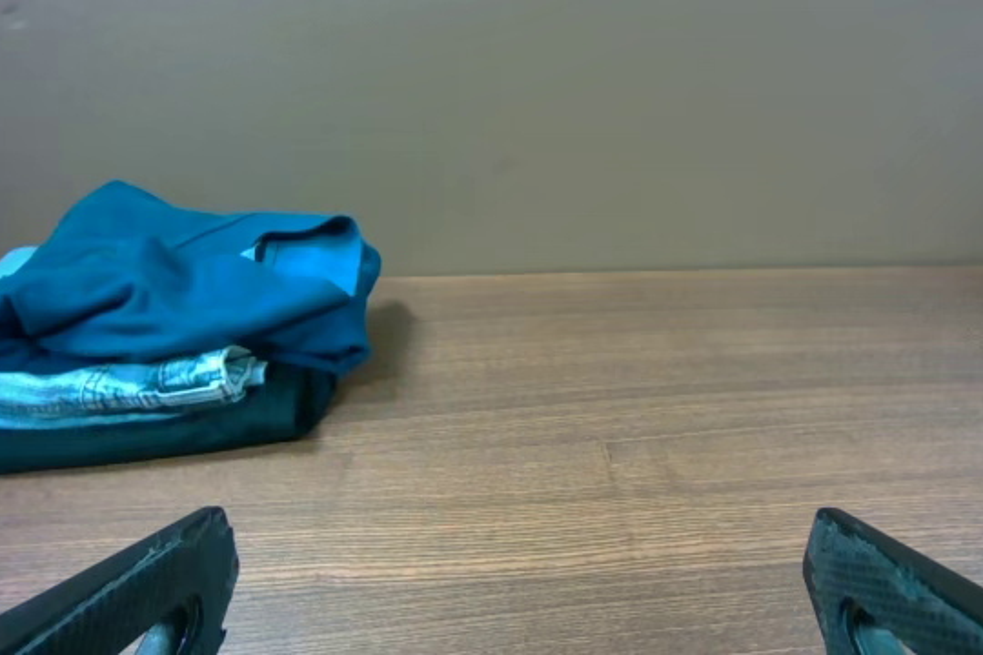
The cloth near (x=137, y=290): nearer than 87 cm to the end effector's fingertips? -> Yes
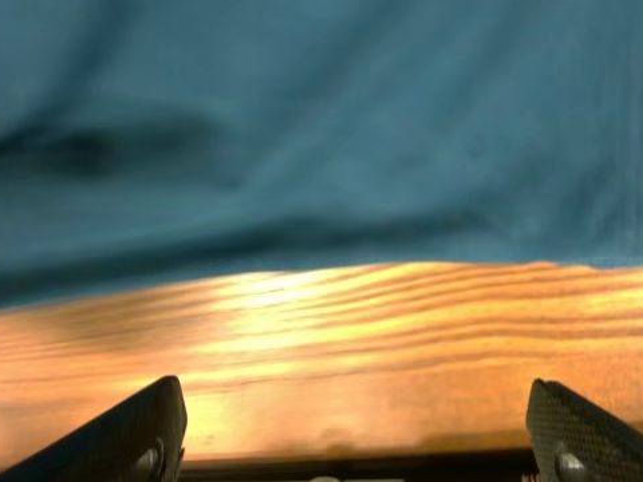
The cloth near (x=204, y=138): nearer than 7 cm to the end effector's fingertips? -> No
